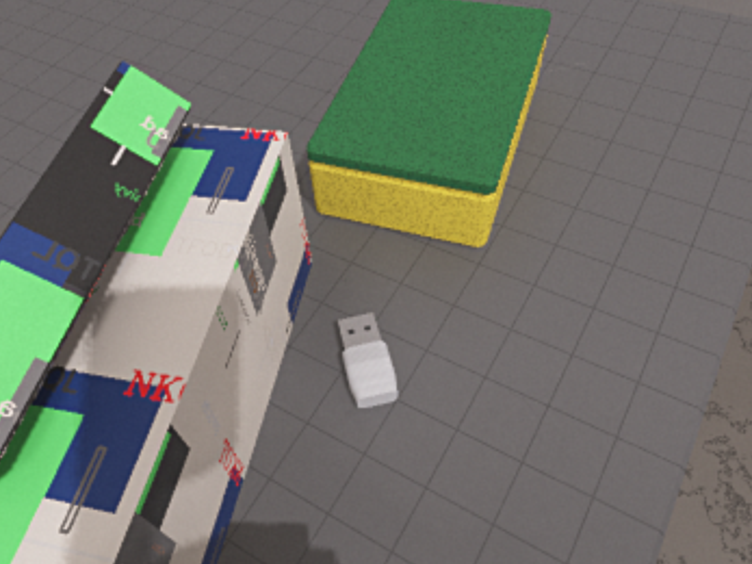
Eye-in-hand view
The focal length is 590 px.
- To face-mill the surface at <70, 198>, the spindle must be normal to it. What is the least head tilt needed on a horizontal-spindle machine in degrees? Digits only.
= 53
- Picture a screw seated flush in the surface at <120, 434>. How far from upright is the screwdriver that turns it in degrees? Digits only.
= 0
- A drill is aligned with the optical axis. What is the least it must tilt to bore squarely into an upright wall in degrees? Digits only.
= 52
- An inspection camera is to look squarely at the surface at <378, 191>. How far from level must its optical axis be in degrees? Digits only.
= 1
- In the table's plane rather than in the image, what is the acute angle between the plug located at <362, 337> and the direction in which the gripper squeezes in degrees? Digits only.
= 78
